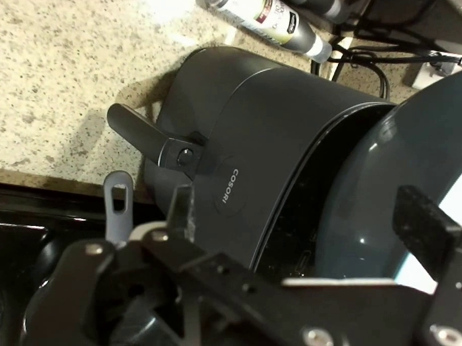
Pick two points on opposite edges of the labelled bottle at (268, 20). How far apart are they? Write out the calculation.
Real size ≈ 5.2 cm
Edge pixels: (260, 35), (281, 1)
Size in the image = √((281 − 260)² + (35 − 1)²) = 40 px
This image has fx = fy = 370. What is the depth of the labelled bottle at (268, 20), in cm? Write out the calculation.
Distance = focal length × real size / size in the image = 370 × 5.2 / 40 = 48.1 cm
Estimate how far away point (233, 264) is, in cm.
9.5
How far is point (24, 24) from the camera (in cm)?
41.1
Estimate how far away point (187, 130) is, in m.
0.435
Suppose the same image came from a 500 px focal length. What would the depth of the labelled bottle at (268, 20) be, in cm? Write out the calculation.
Distance = focal length × real size / size in the image = 500 × 5.2 / 40 = 65.0 cm
